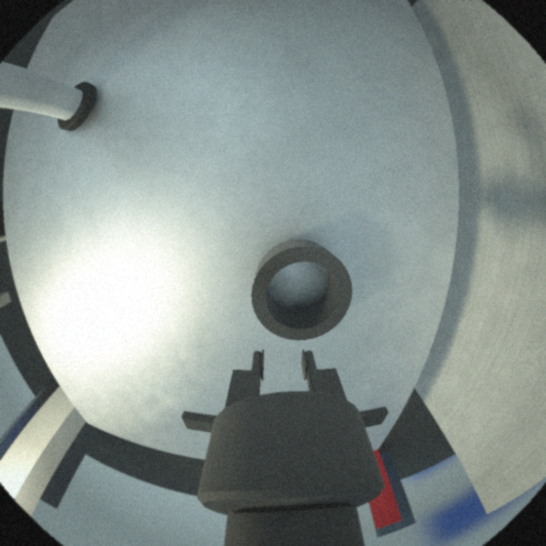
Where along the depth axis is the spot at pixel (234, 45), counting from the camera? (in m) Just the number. 0.164
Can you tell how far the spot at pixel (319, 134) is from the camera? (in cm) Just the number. 20.9
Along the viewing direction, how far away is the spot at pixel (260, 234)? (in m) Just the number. 0.245
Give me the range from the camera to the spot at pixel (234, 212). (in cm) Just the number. 23.7
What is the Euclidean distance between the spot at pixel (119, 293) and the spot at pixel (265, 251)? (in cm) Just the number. 23.4
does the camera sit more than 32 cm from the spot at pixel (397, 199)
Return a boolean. false
